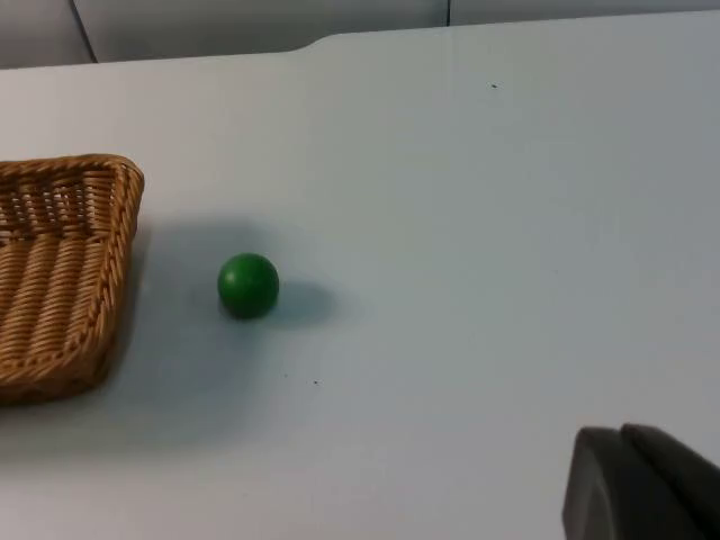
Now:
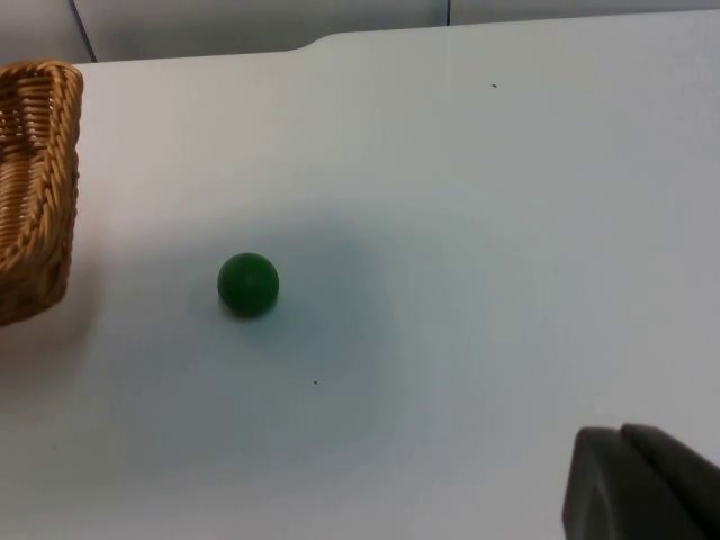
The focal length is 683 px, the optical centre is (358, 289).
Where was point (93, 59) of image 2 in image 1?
[94, 59]
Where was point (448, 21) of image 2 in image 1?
[448, 22]
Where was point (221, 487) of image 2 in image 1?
[221, 489]
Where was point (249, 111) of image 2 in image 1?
[249, 112]
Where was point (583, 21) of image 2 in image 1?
[583, 22]
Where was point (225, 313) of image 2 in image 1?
[225, 315]
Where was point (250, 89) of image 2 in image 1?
[250, 89]
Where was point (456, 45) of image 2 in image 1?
[456, 46]
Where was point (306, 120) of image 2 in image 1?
[306, 121]
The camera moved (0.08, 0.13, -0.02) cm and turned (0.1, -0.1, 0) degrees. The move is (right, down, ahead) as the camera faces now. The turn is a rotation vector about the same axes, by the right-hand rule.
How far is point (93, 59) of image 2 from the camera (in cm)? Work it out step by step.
In image 1: (94, 59)
Lens distortion: small
With the camera's turn undone = (94, 59) rotated by (-0.1, 0.1, 0) degrees = (96, 60)
Disparity in x = 96 - 93 = 3 px, too small to triangulate
Estimated depth: about 79.1 cm
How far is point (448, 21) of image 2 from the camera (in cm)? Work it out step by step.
In image 1: (448, 22)
Lens distortion: small
With the camera's turn undone = (448, 22) rotated by (-0.1, 0.1, 0) degrees = (449, 23)
Disparity in y = 23 - 21 = 2 px, too small to triangulate
Estimated depth: about 79.0 cm
